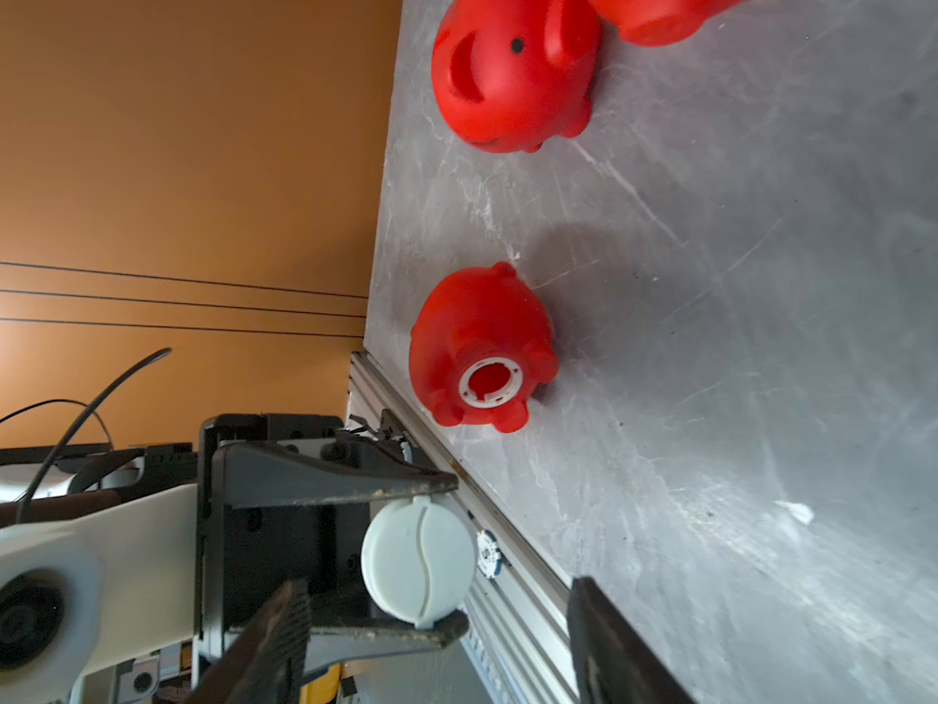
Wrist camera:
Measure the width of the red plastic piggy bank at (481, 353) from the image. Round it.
about 10 cm
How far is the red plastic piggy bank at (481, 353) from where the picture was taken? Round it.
about 27 cm
